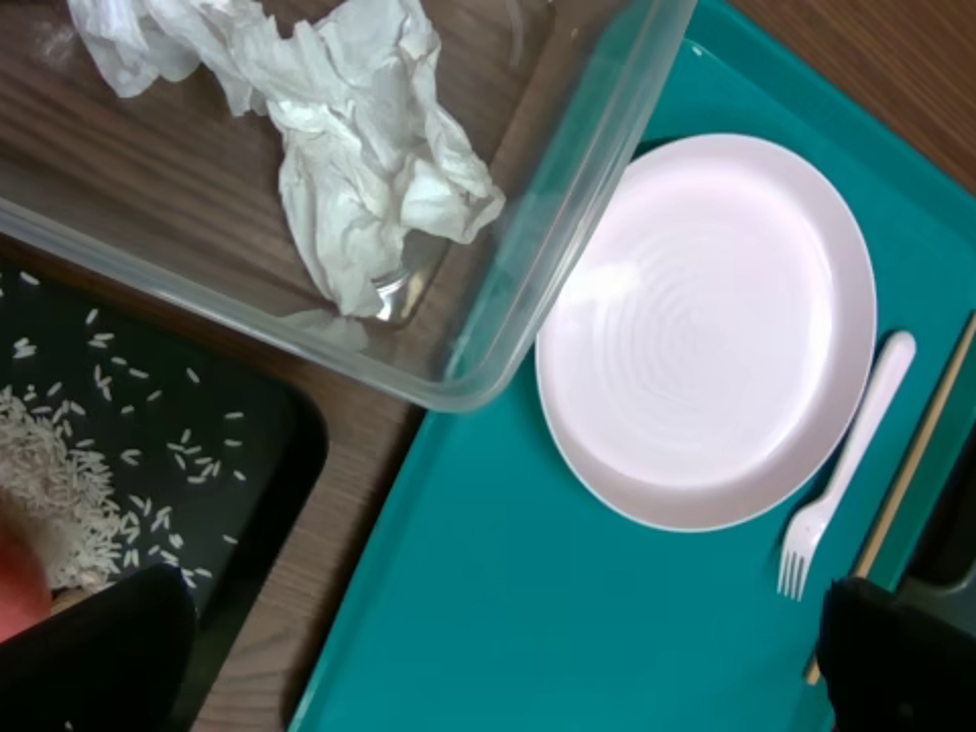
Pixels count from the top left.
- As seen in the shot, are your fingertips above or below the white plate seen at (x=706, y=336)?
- The fingertips appear below the white plate seen at (x=706, y=336) in the shot.
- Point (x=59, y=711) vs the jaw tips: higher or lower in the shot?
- In the shot, point (x=59, y=711) appears lower than the jaw tips.
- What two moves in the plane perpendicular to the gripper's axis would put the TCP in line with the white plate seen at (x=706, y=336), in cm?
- It's 9.8 centimeters right and 5.8 centimeters down.
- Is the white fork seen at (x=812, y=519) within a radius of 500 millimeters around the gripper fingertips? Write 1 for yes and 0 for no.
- 1
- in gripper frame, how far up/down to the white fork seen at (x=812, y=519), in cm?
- Go 16.2 centimeters down.
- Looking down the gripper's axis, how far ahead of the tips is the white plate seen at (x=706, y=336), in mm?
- Roughly 231 millimeters ahead of the tips.
